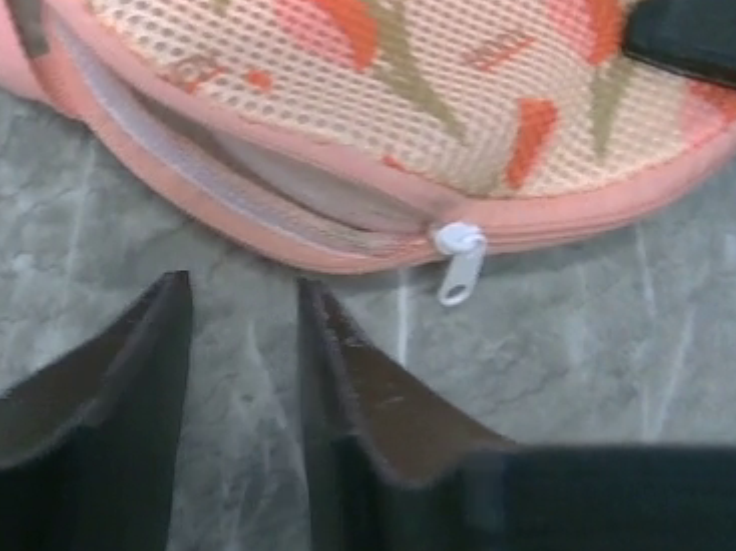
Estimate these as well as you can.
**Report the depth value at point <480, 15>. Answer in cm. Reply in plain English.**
Point <480, 15> appears at a camera distance of 17.9 cm.

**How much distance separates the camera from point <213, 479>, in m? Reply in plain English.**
Seen from the camera, point <213, 479> lies at a depth of 0.167 m.

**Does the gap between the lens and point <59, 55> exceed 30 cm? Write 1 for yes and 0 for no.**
0

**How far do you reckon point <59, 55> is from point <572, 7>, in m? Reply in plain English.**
Measured in 3D, the distance from point <59, 55> to point <572, 7> is 0.120 m.

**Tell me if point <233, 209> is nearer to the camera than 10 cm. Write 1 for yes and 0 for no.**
0

